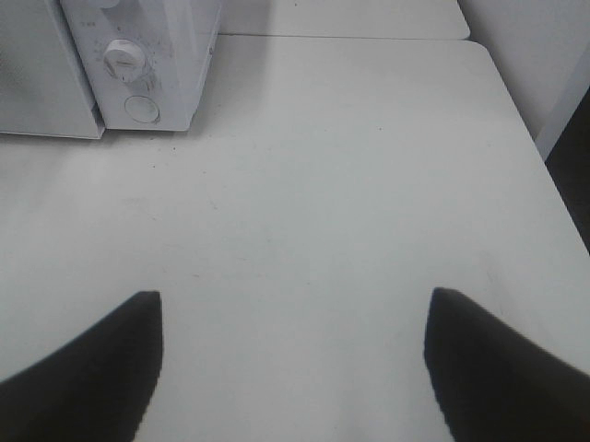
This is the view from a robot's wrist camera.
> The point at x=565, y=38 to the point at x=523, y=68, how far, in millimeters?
88 millimeters.
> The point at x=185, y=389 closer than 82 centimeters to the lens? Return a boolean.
True
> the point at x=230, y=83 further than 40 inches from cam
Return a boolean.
False
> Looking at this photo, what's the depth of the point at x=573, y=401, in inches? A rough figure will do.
3 inches.
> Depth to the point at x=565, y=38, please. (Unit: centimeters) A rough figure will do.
53 centimeters.
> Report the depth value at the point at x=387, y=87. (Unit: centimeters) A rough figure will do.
61 centimeters.
